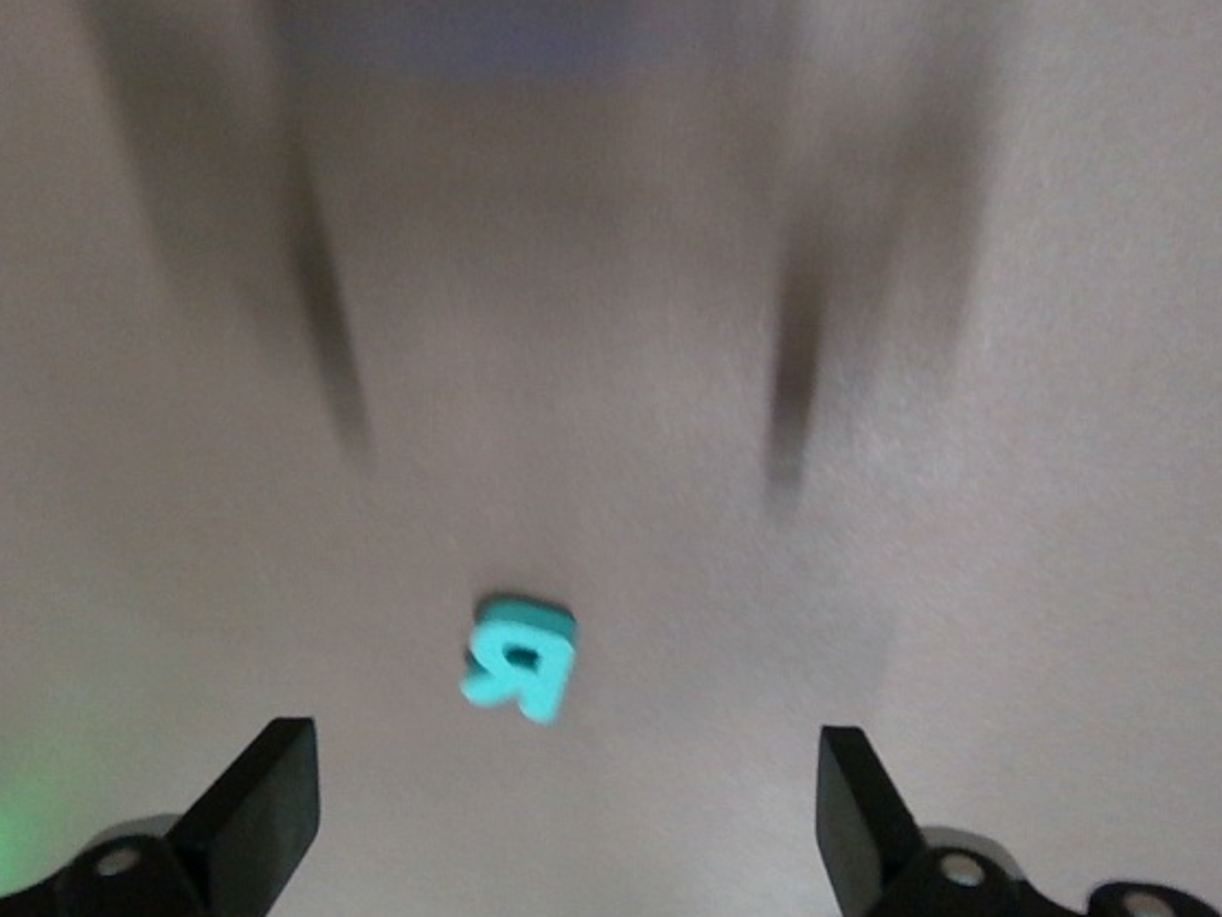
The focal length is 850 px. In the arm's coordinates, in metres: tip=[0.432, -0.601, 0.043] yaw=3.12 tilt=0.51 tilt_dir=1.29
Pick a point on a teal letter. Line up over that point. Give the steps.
Teal letter: at (521, 639)
Going straight down, the gripper lands at: (610, 584)
Offset right in the picture ~ -0.022 m
Offset up in the picture ~ -0.014 m
Picture right, in the arm's axes = (cos(yaw), sin(yaw)) = (cos(3.12), sin(3.12)) = (-1.000, 0.022)
Picture up, in the arm's axes = (-sin(yaw), cos(yaw)) = (-0.022, -1.000)
Move = offset right * picture right + offset up * picture up = -0.022 * (-1.000, 0.022) + (-0.014) * (-0.022, -1.000) = (0.022, 0.014) m
Target = tip + move = (0.432, -0.601) + (0.022, 0.014) = (0.454, -0.587) m
Distance to move = sqrt(0.022**2 + 0.014**2) = 0.026 m
Lined up before moving (within 0.02 m)? 0.026 >= 0.02, so no
